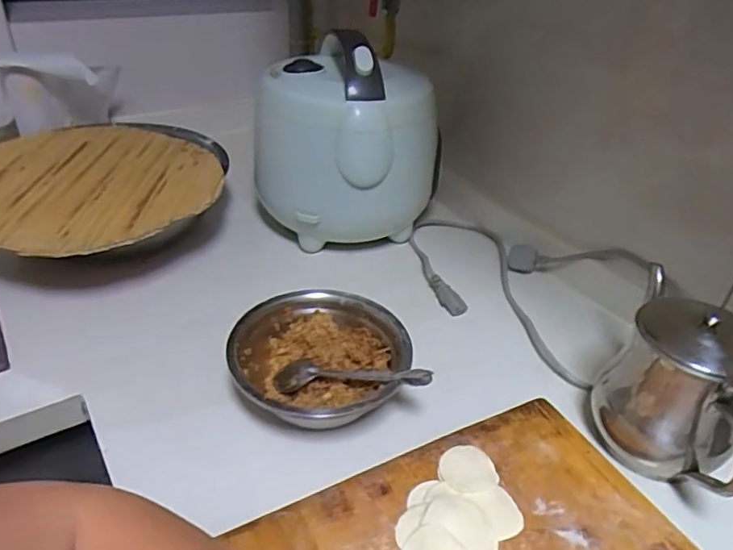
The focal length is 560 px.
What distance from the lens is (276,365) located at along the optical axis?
0.585 metres

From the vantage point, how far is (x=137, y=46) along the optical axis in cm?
99.1

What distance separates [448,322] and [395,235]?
0.537 ft

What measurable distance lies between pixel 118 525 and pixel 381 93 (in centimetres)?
53.3

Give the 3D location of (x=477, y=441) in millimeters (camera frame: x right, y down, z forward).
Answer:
(100, 150, 504)

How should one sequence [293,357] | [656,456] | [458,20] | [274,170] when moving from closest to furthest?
[656,456], [293,357], [274,170], [458,20]

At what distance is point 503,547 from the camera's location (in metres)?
0.427

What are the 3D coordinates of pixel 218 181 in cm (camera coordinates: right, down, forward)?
(-19.5, -12.2, 73.3)

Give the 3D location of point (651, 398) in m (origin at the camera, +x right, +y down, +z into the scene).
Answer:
(0.249, 0.108, 0.491)

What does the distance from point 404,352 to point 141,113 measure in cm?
72.1

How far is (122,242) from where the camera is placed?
59.9 cm

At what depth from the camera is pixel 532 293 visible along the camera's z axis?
73.2 centimetres

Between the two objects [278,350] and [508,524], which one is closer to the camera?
[508,524]

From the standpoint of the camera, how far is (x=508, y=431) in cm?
51.8

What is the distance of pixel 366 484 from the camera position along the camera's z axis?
0.463 meters

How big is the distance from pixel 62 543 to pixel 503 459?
344 mm

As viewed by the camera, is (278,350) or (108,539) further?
(278,350)

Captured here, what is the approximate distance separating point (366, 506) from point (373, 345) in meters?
0.174

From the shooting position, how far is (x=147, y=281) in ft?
2.374

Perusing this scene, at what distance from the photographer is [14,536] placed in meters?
0.280

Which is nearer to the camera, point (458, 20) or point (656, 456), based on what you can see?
point (656, 456)

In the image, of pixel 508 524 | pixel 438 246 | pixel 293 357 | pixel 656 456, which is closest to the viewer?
pixel 508 524

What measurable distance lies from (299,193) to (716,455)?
52.4cm
